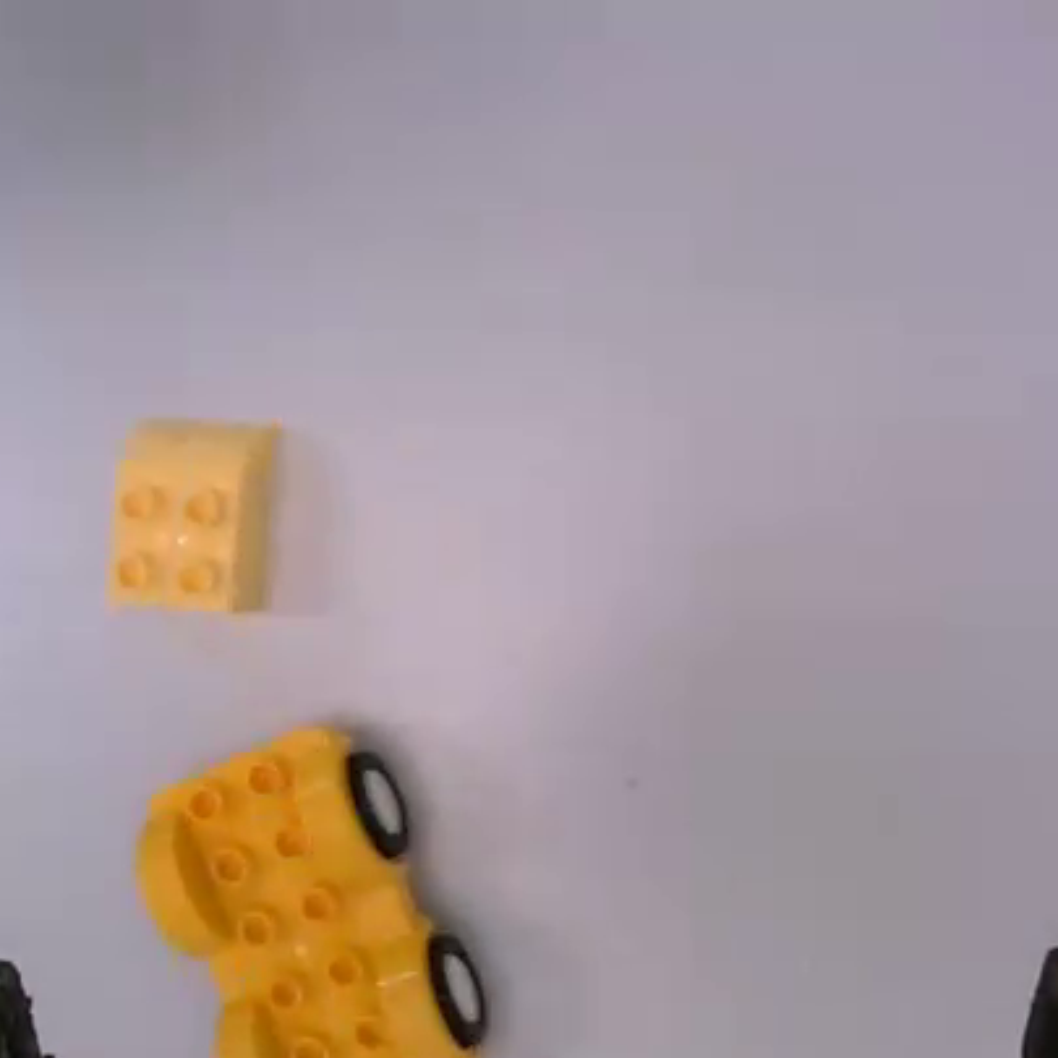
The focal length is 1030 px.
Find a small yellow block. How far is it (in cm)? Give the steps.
Position in the image: (194, 481)
Edge pixels: (186, 606), (198, 423)
Span in pixels = sqrt((198 - 186)^2 + (606 - 423)^2) = 183 px
Real span: about 4.5 cm
Depth = focal length * real span / span in pixels = 1030 * 4.5 / 183 = 25.3 cm
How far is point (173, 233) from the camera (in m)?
0.262
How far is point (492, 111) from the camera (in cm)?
24.9
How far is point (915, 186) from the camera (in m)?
0.234
